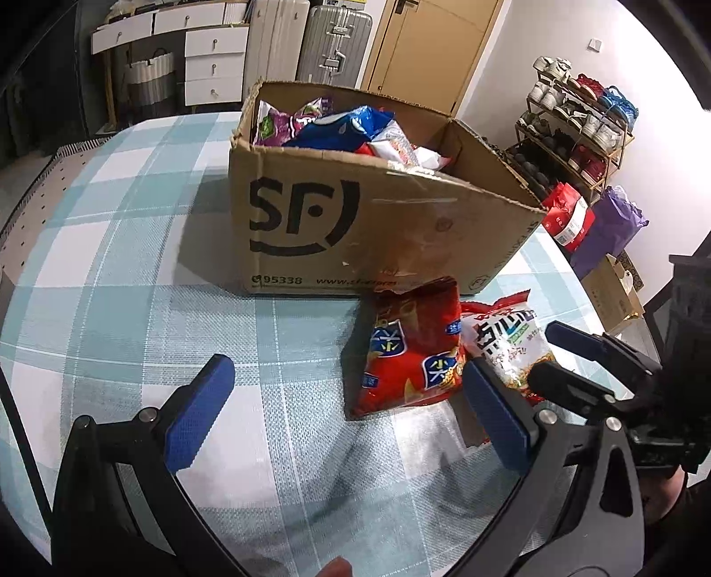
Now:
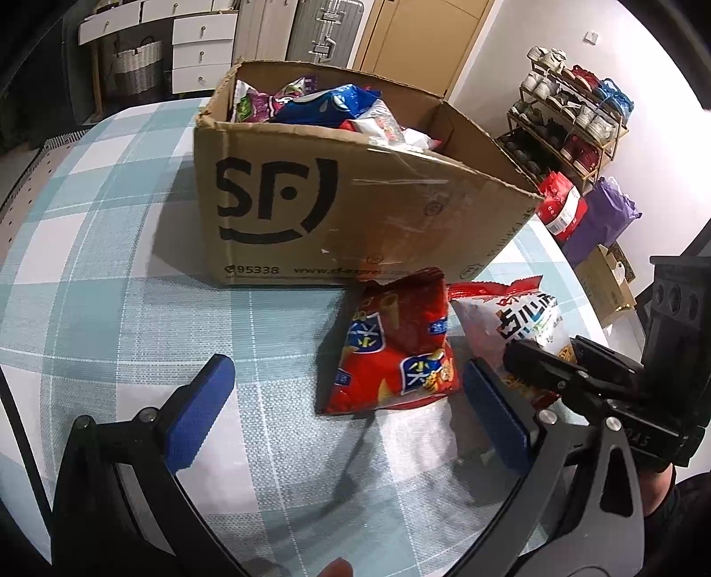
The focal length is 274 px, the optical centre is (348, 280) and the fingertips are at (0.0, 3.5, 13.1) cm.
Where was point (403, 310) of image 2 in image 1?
[421, 316]
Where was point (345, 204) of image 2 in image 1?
[365, 221]
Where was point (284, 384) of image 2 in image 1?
[306, 385]
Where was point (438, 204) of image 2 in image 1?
[449, 220]
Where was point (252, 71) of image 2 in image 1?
[272, 91]
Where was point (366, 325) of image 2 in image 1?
[388, 331]
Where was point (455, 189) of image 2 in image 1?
[463, 206]
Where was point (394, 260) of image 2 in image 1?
[409, 272]
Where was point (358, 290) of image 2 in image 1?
[372, 300]
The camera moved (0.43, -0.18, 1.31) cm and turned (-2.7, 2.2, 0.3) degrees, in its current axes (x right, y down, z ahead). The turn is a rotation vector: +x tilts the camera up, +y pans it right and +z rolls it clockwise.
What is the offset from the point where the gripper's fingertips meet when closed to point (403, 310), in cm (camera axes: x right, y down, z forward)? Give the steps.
In image 1: (421, 316)
Lens distortion: small
With the camera's turn undone = (421, 316) rotated by (2.7, -2.2, -0.3) degrees = (410, 302)
Disparity in y = 302 − 310 = -8 px, too small to triangulate
Depth by eye ≈ 13.7 cm
Right of the camera = (x − centre x) × depth ÷ focal length = (403 − 348) × 13.7 ÷ 274 = 2.8 cm
Down from the camera = (y − centre y) × depth ÷ focal length = (310 − 280) × 13.7 ÷ 274 = 1.5 cm
From the fingertips = (right, down, depth) − fingertips = (2.8, 1.5, 13.7) − (0.0, 3.5, 13.1) = (2.8, -2.0, 0.6) cm
Between the fingers? maybe
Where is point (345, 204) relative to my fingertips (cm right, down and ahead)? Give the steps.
In image 1: (365, 221)
Lens distortion: small
With the camera's turn undone = (365, 221) rotated by (2.7, -2.2, -0.3) degrees = (354, 207)
Disparity in x = 354 − 345 = 9 px, too small to triangulate
Depth by eye ≈ 11.6 cm
Right of the camera = (x − centre x) × depth ÷ focal length = (345 − 348) × 11.6 ÷ 274 = -0.1 cm
Down from the camera = (y − centre y) × depth ÷ focal length = (204 − 280) × 11.6 ÷ 274 = -3.2 cm
From the fingertips = (right, down, depth) − fingertips = (-0.1, -3.2, 11.6) − (0.0, 3.5, 13.1) = (-0.1, -6.7, -1.5) cm
Between the fingers? no
